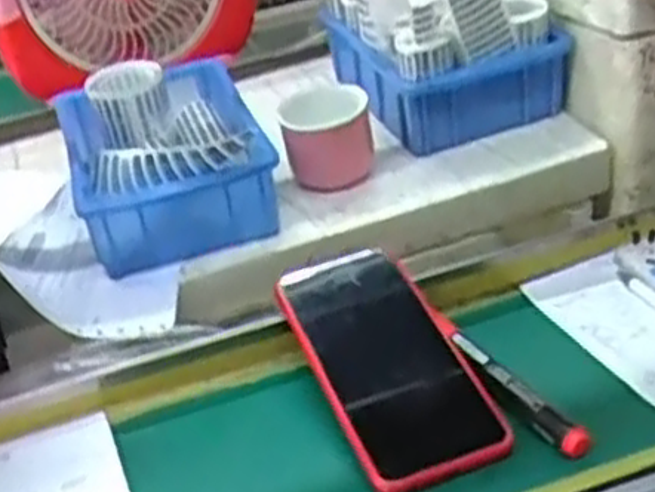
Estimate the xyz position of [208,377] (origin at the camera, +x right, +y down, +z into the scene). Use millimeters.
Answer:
(-70, 77, 591)

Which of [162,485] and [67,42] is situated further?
[67,42]

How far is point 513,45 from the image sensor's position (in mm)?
677

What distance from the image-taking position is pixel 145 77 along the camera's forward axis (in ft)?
2.29

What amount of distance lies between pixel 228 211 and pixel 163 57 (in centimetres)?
33.4

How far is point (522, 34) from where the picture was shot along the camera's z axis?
0.68 m

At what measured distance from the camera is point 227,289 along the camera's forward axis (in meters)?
0.64

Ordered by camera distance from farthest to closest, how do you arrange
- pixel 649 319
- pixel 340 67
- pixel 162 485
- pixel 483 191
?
pixel 340 67 → pixel 483 191 → pixel 649 319 → pixel 162 485

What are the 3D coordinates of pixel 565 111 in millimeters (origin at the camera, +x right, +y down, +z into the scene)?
(164, -92, 707)

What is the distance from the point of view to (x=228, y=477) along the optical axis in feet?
1.75

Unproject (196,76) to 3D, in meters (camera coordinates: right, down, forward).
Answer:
(-0.100, -0.129, 0.772)

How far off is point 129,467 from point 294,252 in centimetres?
18.1

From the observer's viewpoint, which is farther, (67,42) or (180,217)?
(67,42)

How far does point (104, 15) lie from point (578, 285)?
50.0 cm

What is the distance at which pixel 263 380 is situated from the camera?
23.55 inches

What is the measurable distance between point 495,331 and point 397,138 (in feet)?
0.60

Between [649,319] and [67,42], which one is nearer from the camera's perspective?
[649,319]

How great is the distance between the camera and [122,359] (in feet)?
1.88

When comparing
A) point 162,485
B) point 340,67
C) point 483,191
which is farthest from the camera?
point 340,67

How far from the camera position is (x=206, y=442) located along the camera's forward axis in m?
0.56

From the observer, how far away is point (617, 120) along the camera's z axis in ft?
2.18

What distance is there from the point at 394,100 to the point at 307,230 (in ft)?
0.40

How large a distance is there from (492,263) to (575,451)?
0.15 m
